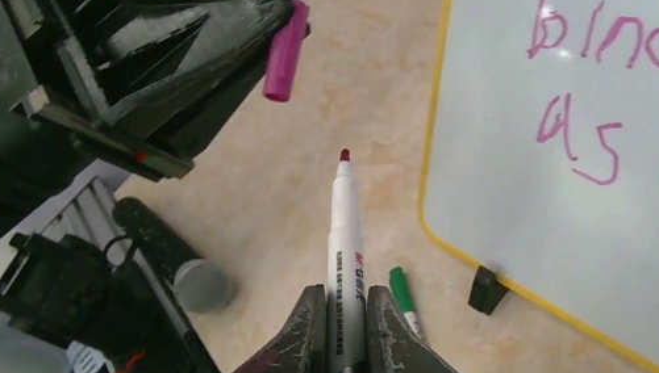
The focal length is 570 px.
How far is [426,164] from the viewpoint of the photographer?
1.381 ft

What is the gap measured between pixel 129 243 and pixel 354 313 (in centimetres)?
60.0

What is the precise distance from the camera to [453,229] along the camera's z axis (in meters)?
0.41

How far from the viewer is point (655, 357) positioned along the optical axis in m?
0.29

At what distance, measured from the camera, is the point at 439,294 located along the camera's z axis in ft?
1.39

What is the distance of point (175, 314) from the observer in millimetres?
560

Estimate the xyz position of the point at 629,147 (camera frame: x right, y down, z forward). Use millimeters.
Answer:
(158, -21, 290)

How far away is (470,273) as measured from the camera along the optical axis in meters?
0.42

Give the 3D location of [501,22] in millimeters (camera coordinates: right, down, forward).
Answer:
(105, -99, 344)

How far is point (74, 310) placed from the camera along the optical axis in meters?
0.49

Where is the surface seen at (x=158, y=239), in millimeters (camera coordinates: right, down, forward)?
(-178, 57, 607)

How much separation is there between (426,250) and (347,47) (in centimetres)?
30.5

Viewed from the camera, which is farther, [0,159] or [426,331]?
[426,331]

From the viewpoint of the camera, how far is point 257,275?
541mm

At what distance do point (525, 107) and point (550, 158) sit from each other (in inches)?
1.38

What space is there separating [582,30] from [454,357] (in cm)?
22.8

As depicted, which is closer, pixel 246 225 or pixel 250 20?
pixel 250 20

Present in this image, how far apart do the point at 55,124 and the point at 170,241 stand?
1.303 feet

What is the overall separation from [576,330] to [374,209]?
208 millimetres

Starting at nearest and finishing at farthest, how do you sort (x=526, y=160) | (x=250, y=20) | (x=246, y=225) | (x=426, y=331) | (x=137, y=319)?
(x=250, y=20) → (x=526, y=160) → (x=426, y=331) → (x=137, y=319) → (x=246, y=225)

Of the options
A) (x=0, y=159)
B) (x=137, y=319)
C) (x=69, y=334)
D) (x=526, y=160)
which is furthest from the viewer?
(x=137, y=319)

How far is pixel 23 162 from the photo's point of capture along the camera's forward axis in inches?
9.85

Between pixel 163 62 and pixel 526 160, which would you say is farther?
pixel 526 160
